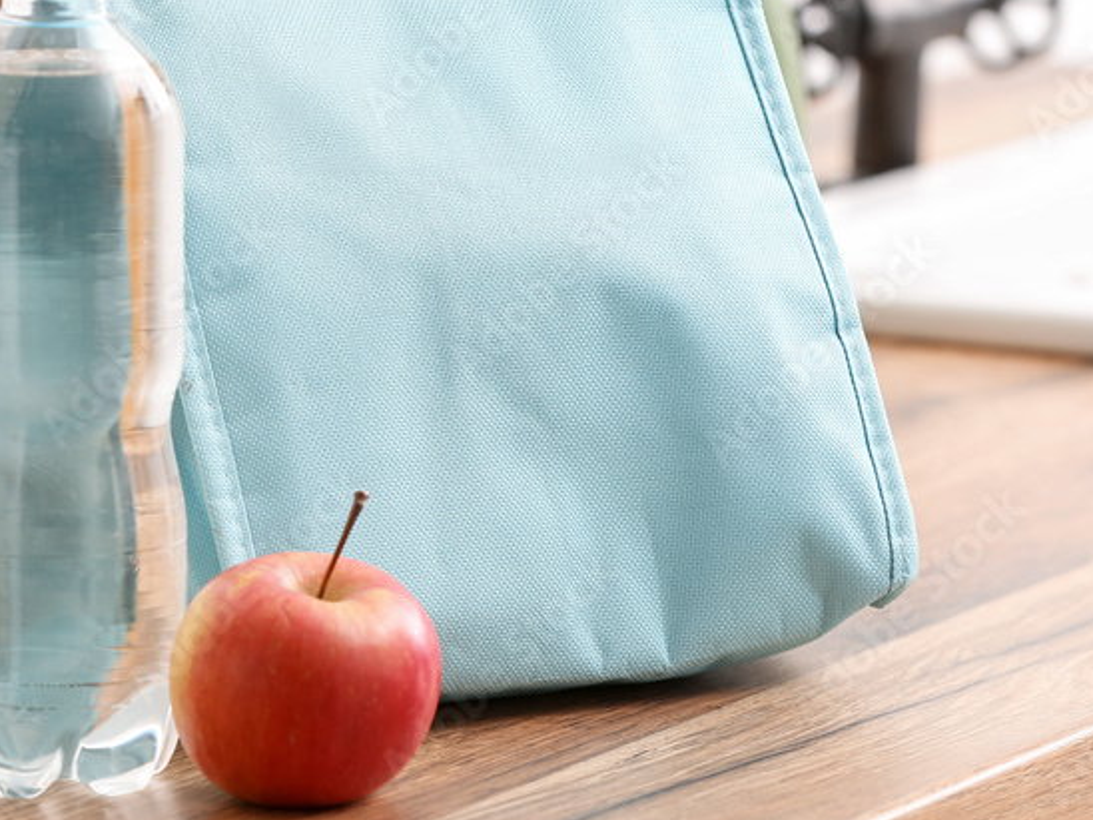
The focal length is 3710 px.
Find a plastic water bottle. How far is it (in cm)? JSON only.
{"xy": [56, 380], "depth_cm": 98.2}
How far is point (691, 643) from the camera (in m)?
1.045
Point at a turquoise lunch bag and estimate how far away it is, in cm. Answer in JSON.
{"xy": [503, 226], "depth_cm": 103.4}
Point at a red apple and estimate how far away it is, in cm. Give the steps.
Position in the image: (302, 677)
Edges: (178, 721), (437, 637)
Span in pixels = √((437 − 178)² + (721 − 637)²) = 272 px
True span ≈ 7.1 cm
Depth = focal length × true span / span in pixels = 3710 × 7.1 / 272 = 96.8 cm
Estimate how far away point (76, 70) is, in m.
0.977
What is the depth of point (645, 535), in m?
1.042
